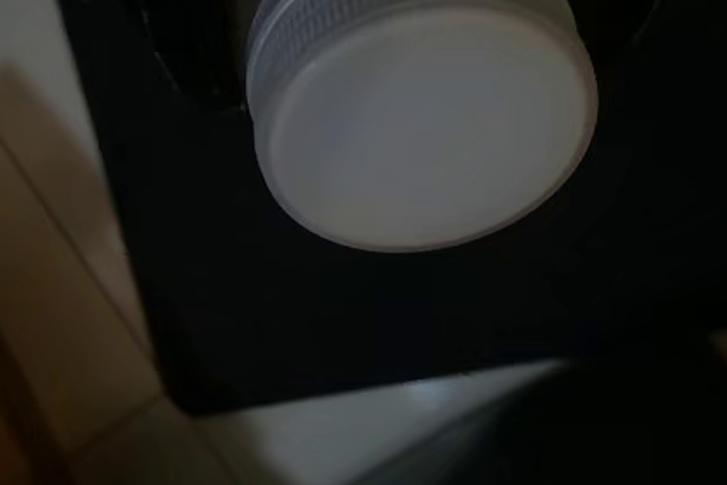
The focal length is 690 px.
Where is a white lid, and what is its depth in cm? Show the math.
Location: (421, 89)
Edges: (256, 115), (580, 43)
Size in pixels = √((580 − 256)² + (115 − 43)²) = 332 px
Actual size ≈ 3.2 cm
Depth = focal length × actual size ÷ size in pixels = 690 × 3.2 ÷ 332 = 6.7 cm
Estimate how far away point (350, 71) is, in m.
0.063
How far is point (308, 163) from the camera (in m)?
0.072
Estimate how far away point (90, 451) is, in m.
0.873
